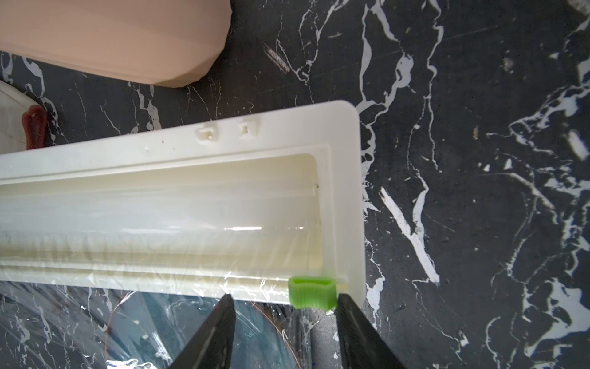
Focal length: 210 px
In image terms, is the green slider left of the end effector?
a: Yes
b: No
b

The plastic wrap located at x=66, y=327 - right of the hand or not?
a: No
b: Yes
a

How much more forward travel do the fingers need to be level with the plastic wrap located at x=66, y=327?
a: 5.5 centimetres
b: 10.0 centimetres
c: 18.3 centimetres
b

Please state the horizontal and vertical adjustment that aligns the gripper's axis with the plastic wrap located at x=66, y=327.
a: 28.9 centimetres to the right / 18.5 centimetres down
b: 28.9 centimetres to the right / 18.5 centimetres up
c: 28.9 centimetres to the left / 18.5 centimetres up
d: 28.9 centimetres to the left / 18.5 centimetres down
d

